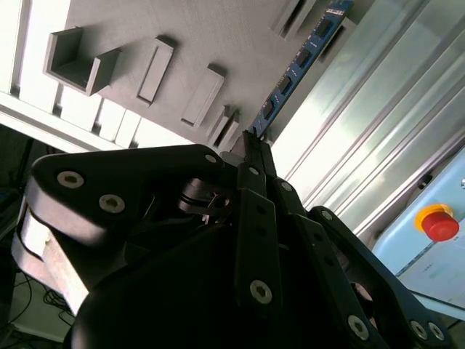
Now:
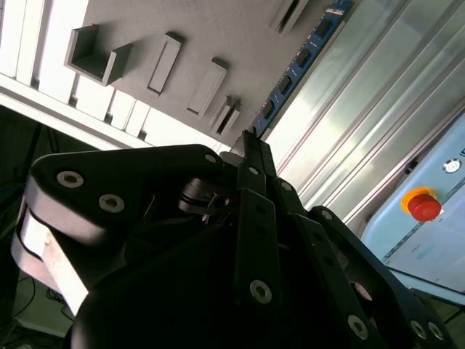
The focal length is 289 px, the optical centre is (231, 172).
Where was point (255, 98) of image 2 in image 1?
[256, 107]
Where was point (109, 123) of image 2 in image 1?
[97, 134]
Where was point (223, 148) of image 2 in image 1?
hidden
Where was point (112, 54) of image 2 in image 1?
[96, 60]
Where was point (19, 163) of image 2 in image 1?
[14, 167]
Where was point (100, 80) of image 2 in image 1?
[83, 89]
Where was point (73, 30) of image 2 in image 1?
[51, 34]
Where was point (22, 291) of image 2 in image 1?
[18, 296]
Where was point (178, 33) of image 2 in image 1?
[170, 36]
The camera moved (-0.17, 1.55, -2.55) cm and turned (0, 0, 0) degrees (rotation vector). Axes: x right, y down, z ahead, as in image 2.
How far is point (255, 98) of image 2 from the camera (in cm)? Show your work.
In image 1: (256, 107)
Lens distortion: small
Without the rotation = (256, 107) rotated by (0, 0, 0) degrees = (256, 107)
Disparity in y = 107 - 98 = 9 px, too small to triangulate
Depth by eye ≈ 29.3 cm
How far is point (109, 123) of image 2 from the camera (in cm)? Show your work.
In image 1: (97, 134)
Lens distortion: small
Without the rotation = (97, 134) rotated by (0, 0, 0) degrees = (97, 134)
Disparity in x = 97 - 109 = -12 px
Pixels from centre = 97 - 231 = -134 px
Depth = (focal length * move right - pixels from centre * move ahead) / disparity = (289 * (-0.17) - (-134) * (-2.55)) / (-12) = (-49.13 - 341.7) / (-12) = -390.83 / (-12) = 32.6 cm
